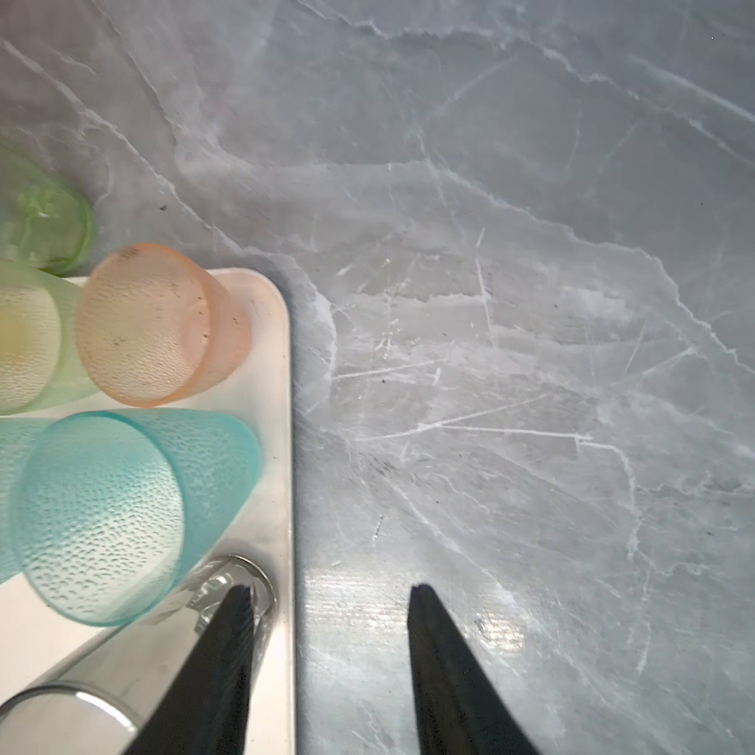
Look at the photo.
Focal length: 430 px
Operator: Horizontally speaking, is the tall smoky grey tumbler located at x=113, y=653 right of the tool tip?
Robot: no
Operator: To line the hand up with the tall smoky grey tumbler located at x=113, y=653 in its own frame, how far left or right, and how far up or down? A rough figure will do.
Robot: left by 0.08 metres, then down by 0.08 metres
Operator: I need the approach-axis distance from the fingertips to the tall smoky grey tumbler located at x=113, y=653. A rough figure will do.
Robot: 0.04 metres
